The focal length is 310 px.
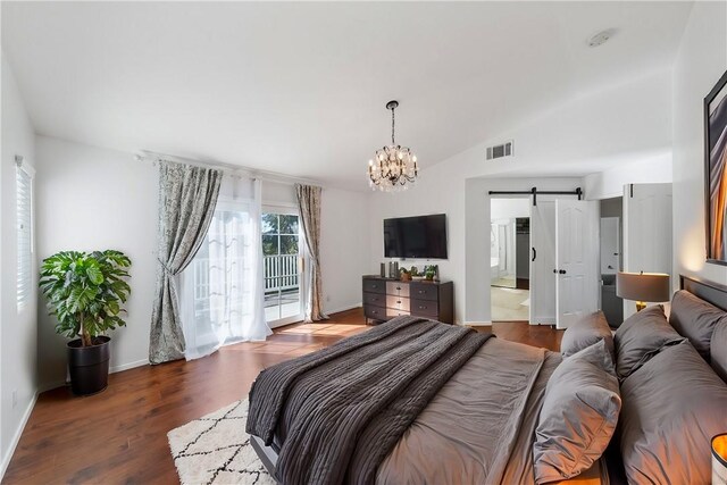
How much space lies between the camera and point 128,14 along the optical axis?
1.79m

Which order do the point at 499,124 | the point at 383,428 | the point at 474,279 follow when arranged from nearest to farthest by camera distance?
the point at 383,428
the point at 499,124
the point at 474,279

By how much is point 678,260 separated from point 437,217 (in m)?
3.03

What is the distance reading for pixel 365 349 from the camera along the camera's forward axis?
221 cm

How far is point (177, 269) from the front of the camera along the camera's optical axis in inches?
144

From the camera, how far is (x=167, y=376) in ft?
10.6

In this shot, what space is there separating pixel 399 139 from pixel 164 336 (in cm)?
379

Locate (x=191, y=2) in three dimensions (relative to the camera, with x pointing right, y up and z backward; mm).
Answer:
(-993, 1383, -1771)

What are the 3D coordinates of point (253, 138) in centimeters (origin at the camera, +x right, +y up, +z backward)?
(-124, 119, -348)

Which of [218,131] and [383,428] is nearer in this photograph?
[383,428]

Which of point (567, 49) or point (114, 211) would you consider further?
point (114, 211)

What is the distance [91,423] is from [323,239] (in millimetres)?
3836

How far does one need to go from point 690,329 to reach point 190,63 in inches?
141

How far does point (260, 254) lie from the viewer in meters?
4.54

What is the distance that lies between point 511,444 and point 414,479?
40 cm

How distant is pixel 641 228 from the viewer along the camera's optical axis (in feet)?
11.0

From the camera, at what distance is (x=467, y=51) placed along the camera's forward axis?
2539 mm

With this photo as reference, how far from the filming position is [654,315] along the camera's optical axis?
199cm

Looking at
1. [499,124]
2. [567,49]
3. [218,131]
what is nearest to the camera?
[567,49]

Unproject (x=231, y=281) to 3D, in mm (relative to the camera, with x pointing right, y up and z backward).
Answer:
(-1850, -540, -4293)

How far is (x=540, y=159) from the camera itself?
4.10m

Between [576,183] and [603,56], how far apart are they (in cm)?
241
